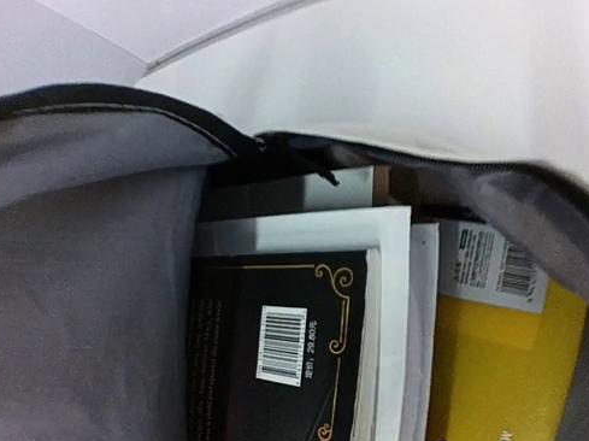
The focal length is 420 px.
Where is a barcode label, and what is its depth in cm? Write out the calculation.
Location: (283, 323)
Edge pixels: (278, 382), (284, 308)
Apparent size = sqrt((284 - 278)^2 + (382 - 308)^2) = 74 px
Physical size ≈ 3.1 cm
Distance from the camera = focal length * physical size / apparent size = 420 * 3.1 / 74 = 17.6 cm
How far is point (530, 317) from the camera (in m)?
0.20
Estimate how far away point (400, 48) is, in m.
0.31
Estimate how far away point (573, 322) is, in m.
0.19
